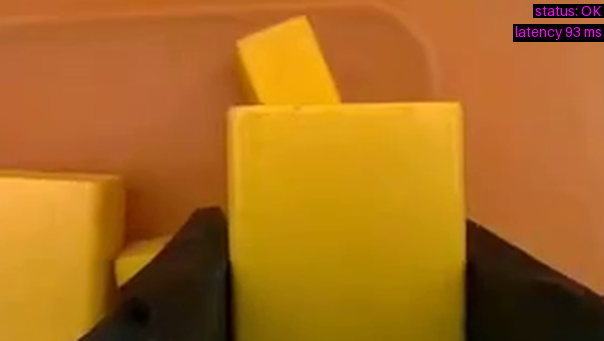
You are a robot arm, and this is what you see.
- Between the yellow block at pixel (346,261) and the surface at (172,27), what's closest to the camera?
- The yellow block at pixel (346,261)
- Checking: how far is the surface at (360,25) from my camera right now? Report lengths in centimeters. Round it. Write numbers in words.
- Sixteen centimetres
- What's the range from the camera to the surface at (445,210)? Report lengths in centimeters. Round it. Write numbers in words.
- Nine centimetres
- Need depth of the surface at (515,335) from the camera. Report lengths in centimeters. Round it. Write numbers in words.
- Eight centimetres
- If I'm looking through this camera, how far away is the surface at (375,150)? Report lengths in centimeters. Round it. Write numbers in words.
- Nine centimetres
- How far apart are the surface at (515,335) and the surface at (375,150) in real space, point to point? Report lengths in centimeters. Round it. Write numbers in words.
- Three centimetres
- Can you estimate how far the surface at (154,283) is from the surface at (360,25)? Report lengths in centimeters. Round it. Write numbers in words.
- Nine centimetres
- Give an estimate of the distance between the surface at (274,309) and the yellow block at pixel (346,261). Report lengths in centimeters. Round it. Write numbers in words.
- One centimetre
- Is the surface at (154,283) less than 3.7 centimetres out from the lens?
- No
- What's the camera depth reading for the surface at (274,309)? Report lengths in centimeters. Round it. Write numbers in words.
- Nine centimetres
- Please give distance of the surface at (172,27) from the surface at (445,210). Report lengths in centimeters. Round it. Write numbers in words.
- Nine centimetres
